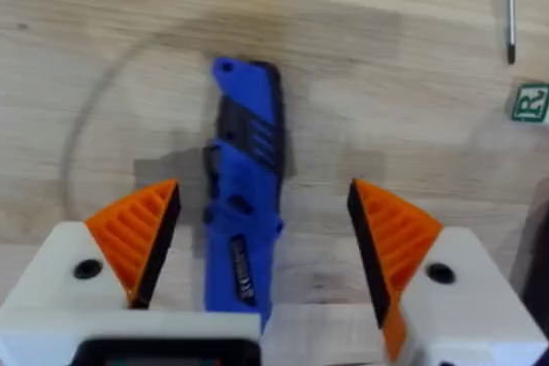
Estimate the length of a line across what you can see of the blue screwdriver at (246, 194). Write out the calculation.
Real size: about 4.5 cm
Endpoints: (209, 193), (279, 195)
Size in pixels = sqrt((279 - 209)^2 + (195 - 193)^2) = 70 px
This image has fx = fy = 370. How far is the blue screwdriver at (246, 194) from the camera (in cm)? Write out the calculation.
Depth = focal length * real size / size in pixels = 370 * 4.5 / 70 = 23.8 cm
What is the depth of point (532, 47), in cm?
29.6
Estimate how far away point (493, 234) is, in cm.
32.3
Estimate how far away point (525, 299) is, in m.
0.339
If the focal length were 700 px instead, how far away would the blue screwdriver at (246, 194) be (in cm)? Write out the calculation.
Depth = focal length * real size / size in pixels = 700 * 4.5 / 70 = 45.0 cm
